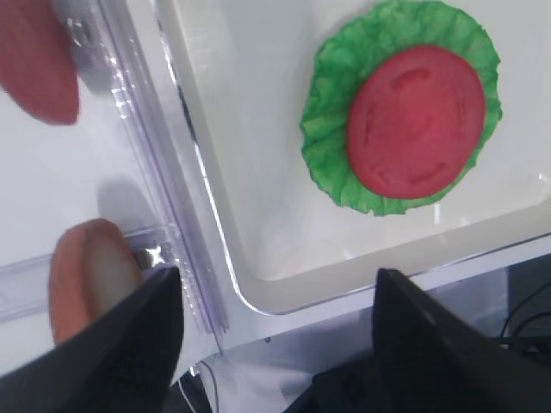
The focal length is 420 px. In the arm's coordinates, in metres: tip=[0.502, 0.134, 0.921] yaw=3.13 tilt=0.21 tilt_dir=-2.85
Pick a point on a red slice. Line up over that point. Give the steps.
Red slice: pixel (416, 120)
Going straight down, the gripper lands at: (230, 165)
Gap right in the image ≈ 0.100 m
Gap up in the image ≈ 0.027 m
Image right, in the arm's axes = (cos(yaw), sin(yaw)) = (cos(3.13), sin(3.13)) = (-1.000, 0.012)
Image up, in the arm's axes = (-sin(yaw), cos(yaw)) = (-0.012, -1.000)
Move = gap right * image right + gap up * image up = 0.100 * (-1.000, 0.012) + 0.027 * (-0.012, -1.000) = (-0.100, -0.026) m
Goal = tip + move = (0.502, 0.134) + (-0.100, -0.026) = (0.402, 0.108) m
Length of the move = sqrt((-0.100)^2 + (-0.026)^2) = 0.103 m
Lined up already (within 0.02 m)? 0.103 >= 0.02, so no
